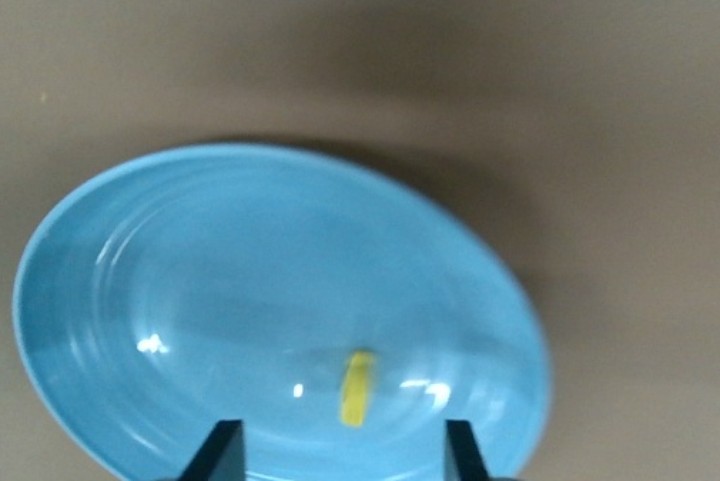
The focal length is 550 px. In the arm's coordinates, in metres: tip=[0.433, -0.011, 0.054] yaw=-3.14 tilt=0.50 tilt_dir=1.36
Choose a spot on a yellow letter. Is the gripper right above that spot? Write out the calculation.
Yellow letter: pixel (357, 388)
Spot straight below the gripper: (366, 320)
Offset right in the image ≈ -0.003 m
Offset up in the image ≈ -0.029 m
Image right, in the arm's axes = (cos(yaw), sin(yaw)) = (cos(-3.14), sin(-3.14)) = (-1.000, -0.002)
Image up, in the arm's axes = (-sin(yaw), cos(yaw)) = (0.002, -1.000)
Move = offset right × image right + offset up × image up = -0.003 × (-1.000, -0.002) + (-0.029) × (0.002, -1.000) = (0.003, 0.029) m
Target = tip + move = (0.433, -0.011) + (0.003, 0.029) = (0.436, 0.018) m
Distance to move = √(0.003² + 0.029²) = 0.029 m
Lined up (within 0.02 m)? 0.029 ≥ 0.02, so no
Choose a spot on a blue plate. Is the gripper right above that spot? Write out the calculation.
Blue plate: pixel (233, 276)
Spot straight below the gripper: (366, 320)
Offset right in the image ≈ -0.050 m
Offset up in the image ≈ 0.017 m
Image right, in the arm's axes = (cos(yaw), sin(yaw)) = (cos(-3.14), sin(-3.14)) = (-1.000, -0.002)
Image up, in the arm's axes = (-sin(yaw), cos(yaw)) = (0.002, -1.000)
Move = offset right × image right + offset up × image up = -0.050 × (-1.000, -0.002) + 0.017 × (0.002, -1.000) = (0.050, -0.017) m
Target = tip + move = (0.433, -0.011) + (0.050, -0.017) = (0.483, -0.028) m
Distance to move = √(0.050² + (-0.017)²) = 0.053 m
Lined up (within 0.02 m)? 0.053 ≥ 0.02, so no
